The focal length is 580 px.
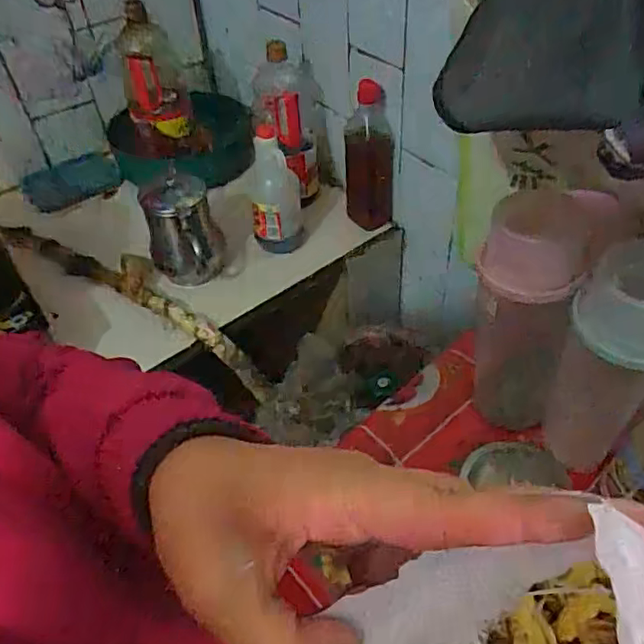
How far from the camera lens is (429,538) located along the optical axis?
17.6 centimetres

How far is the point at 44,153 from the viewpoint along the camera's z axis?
1.170m

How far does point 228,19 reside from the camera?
114.2 centimetres

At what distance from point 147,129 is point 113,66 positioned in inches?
4.74

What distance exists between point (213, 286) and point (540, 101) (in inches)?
29.98

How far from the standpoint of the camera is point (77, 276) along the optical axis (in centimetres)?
101.7

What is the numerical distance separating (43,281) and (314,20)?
726 millimetres

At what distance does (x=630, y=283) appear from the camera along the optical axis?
1.389 feet

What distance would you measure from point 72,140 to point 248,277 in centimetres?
42.9

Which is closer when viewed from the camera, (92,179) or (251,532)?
(251,532)

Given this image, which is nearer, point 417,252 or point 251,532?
point 251,532

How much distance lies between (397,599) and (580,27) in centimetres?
47.6

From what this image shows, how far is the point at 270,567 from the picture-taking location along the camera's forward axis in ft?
0.626

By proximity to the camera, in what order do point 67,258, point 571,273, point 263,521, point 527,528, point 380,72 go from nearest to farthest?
point 527,528, point 263,521, point 571,273, point 380,72, point 67,258

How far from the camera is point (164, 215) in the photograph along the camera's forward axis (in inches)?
35.50

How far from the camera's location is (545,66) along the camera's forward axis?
0.511m

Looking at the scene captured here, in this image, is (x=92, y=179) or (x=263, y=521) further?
(x=92, y=179)

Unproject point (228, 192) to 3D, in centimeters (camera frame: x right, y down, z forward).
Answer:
(-18.3, -26.2, 119.5)

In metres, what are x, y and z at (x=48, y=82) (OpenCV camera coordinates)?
(-0.496, -0.441, 1.106)

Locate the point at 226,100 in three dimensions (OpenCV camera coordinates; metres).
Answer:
(-0.179, -0.427, 1.133)

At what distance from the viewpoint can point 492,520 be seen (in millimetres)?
168

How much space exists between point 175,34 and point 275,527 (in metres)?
1.261

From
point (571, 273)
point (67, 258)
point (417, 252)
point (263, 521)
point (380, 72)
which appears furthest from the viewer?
point (417, 252)
